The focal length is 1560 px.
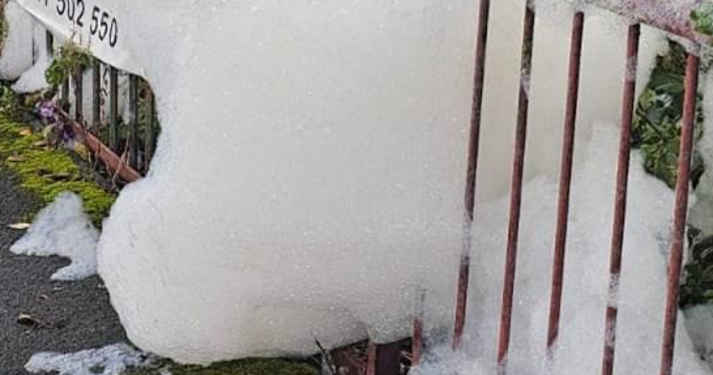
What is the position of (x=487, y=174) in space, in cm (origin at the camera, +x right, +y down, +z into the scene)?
(27, -3, 321)

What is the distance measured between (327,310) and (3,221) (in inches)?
74.2

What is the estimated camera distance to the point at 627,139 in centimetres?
263

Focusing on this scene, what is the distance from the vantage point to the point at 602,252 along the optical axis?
2.87m

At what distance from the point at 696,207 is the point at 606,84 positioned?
32 centimetres

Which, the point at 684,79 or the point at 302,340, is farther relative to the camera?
the point at 302,340

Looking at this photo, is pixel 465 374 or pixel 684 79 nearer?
pixel 684 79

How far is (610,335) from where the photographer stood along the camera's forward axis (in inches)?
108

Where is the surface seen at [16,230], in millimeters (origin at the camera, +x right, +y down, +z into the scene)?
(-1032, 129, 4927)

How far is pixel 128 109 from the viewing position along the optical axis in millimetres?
5184

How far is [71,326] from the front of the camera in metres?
4.23

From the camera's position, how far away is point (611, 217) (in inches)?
113

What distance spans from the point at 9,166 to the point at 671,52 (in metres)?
3.08

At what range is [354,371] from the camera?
146 inches

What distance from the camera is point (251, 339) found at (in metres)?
3.52

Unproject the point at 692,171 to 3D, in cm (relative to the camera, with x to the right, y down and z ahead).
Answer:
(63, -3, 290)

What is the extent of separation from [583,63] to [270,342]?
3.30 feet

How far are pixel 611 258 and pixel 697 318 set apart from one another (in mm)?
270

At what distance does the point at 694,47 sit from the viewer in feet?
8.01

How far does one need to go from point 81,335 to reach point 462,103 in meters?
1.44
